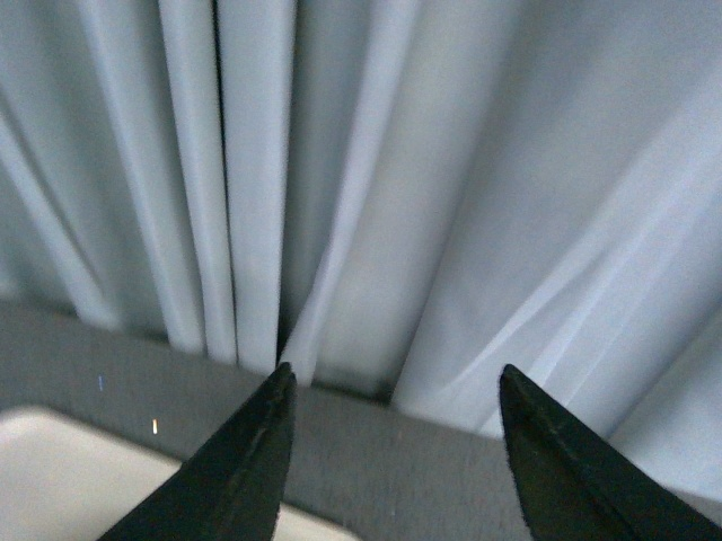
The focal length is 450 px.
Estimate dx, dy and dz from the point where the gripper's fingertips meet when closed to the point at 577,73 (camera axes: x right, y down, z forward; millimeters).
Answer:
(89, -114, 101)

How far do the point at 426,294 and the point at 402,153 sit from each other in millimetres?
110

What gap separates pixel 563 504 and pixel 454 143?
211 mm

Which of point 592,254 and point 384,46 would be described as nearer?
point 384,46

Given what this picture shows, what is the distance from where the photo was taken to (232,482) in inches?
2.55

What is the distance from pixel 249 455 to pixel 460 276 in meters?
0.242

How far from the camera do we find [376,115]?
233 mm

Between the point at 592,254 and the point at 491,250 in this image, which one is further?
the point at 491,250

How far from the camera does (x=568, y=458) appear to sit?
2.81 inches

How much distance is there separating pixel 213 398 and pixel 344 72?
0.955 feet

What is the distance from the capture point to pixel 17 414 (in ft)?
1.159

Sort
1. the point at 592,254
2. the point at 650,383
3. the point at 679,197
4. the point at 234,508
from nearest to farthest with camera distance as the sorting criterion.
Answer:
the point at 234,508
the point at 679,197
the point at 592,254
the point at 650,383

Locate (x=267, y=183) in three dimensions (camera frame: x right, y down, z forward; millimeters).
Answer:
(-55, -55, 266)

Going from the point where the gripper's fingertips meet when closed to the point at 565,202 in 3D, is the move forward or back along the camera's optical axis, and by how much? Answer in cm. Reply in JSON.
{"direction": "forward", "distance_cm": 12.9}

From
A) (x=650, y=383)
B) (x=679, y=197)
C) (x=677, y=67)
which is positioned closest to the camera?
(x=677, y=67)

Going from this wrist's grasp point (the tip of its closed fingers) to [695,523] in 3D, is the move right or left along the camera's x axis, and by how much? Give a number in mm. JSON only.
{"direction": "right", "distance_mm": 37}

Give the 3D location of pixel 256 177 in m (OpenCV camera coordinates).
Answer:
(-0.062, -0.058, 0.266)

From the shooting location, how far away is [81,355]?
413mm

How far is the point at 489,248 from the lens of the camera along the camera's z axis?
0.271m

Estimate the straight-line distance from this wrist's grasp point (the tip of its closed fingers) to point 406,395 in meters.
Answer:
0.309

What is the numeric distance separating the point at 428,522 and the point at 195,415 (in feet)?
0.673

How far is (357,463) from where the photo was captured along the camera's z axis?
14.16 inches

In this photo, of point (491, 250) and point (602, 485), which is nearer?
point (602, 485)

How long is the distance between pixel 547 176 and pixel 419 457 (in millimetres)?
250

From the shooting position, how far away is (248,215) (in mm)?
288

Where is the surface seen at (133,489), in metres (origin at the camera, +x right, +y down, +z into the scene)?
(-0.166, 0.156, 0.324)

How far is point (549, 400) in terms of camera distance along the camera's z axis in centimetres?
8.5
